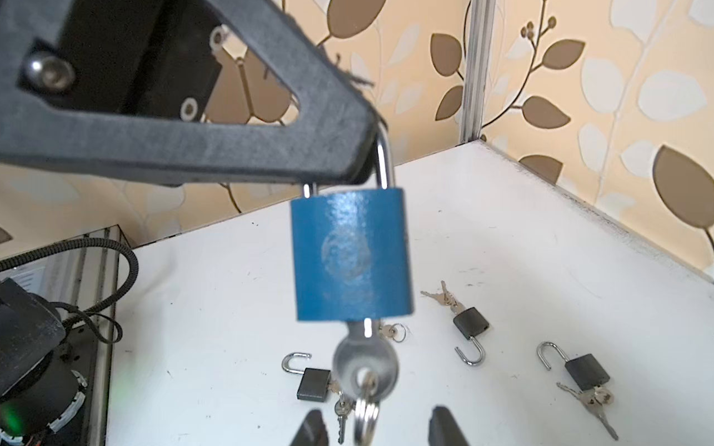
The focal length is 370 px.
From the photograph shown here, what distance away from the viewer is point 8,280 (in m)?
0.332

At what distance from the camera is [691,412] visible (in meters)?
0.349

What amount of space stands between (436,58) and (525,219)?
0.367 metres

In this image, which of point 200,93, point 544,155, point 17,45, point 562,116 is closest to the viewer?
point 17,45

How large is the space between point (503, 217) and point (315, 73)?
0.585 m

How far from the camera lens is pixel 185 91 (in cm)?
10.6

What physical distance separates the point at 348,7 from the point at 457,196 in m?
0.360

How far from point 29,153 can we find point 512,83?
2.592ft

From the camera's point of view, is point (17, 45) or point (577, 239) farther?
point (577, 239)

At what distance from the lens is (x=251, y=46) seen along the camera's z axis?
7.5cm

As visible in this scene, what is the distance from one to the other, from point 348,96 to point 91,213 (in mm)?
706

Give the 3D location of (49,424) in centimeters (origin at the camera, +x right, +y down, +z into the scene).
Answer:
(-29.2, 18.0, 38.0)

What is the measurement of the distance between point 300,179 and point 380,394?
1.78 inches

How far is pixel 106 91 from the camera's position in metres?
0.086

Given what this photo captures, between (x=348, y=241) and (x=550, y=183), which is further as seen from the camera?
(x=550, y=183)

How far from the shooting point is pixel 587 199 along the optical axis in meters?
0.638

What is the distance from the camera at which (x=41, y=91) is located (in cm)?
7.6

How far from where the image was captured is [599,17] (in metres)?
0.532

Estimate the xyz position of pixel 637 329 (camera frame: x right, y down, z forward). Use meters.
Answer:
(0.331, 0.117, 0.423)

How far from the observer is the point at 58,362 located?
1.263 ft

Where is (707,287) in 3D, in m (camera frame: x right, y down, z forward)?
(0.455, 0.078, 0.459)

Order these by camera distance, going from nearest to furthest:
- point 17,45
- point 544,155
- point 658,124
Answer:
point 17,45 < point 658,124 < point 544,155

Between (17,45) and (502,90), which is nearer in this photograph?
(17,45)
